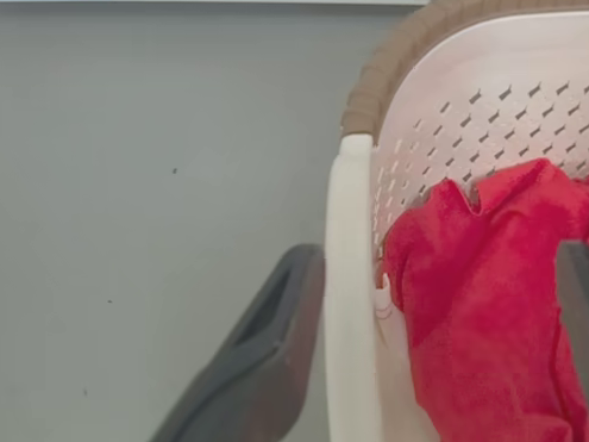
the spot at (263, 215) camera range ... 35.0 centimetres.
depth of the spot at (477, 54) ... 23.1 centimetres.
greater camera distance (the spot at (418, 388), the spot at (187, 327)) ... The spot at (187, 327).
